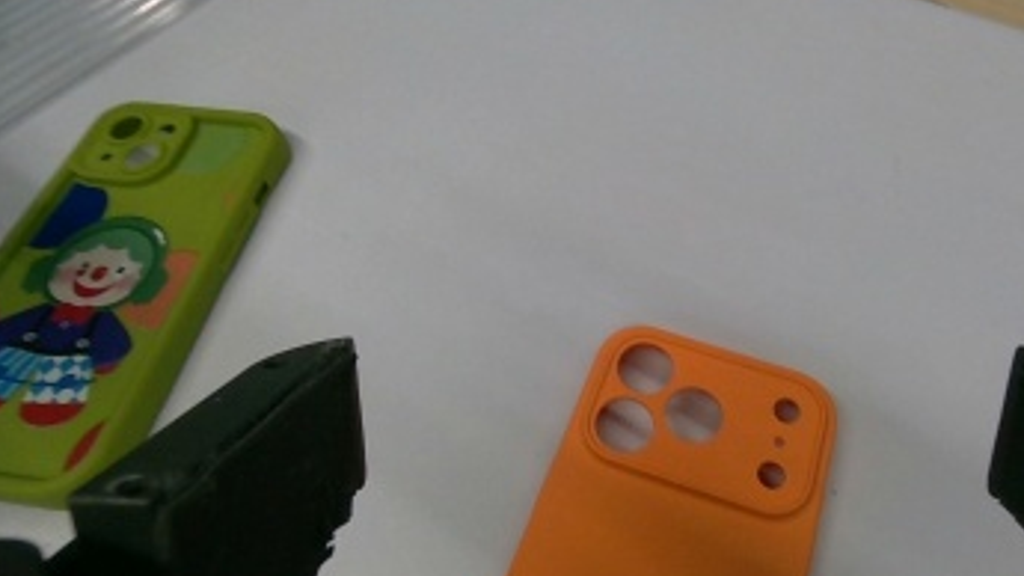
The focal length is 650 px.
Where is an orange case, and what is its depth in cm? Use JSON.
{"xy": [666, 535], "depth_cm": 17.3}
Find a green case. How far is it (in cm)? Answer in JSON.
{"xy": [102, 280], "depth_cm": 21.6}
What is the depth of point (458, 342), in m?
0.215
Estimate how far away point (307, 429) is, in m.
0.065
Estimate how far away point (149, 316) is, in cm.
20.8
